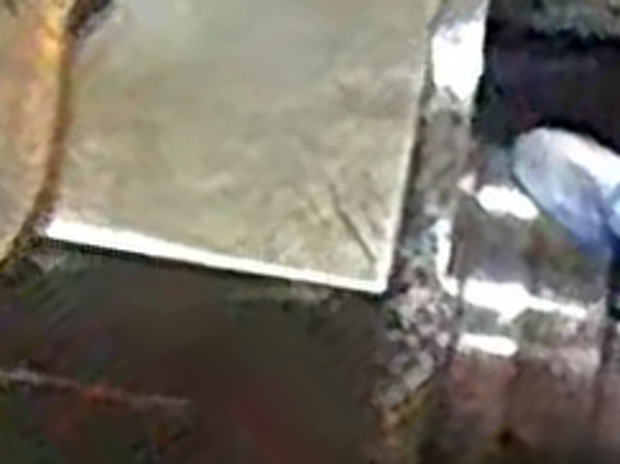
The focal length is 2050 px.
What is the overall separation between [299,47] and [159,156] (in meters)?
0.042

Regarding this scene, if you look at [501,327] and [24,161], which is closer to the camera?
[24,161]

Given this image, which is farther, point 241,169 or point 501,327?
point 501,327

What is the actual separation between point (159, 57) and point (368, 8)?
0.044 m

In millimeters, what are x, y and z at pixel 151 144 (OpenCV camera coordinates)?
(-29, -16, 374)

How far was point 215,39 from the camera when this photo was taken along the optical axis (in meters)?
0.396

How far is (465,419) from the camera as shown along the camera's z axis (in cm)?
42.7

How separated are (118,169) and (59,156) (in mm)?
13

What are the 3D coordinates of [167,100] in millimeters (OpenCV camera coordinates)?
(-27, -25, 382)

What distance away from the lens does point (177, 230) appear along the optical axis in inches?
14.07

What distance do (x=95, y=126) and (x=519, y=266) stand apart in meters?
0.101

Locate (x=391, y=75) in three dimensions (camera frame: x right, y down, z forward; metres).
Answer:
(0.015, -0.030, 0.390)

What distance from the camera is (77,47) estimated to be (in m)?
0.389

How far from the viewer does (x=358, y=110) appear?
0.382 meters

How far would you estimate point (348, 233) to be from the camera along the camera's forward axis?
36.1cm

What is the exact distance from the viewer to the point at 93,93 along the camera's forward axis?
383 mm

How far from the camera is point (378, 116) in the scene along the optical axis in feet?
1.254

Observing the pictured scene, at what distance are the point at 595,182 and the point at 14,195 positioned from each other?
0.107 metres

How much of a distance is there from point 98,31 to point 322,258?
0.071 meters

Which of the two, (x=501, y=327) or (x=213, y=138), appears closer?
(x=213, y=138)

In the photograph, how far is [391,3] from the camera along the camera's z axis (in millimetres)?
406
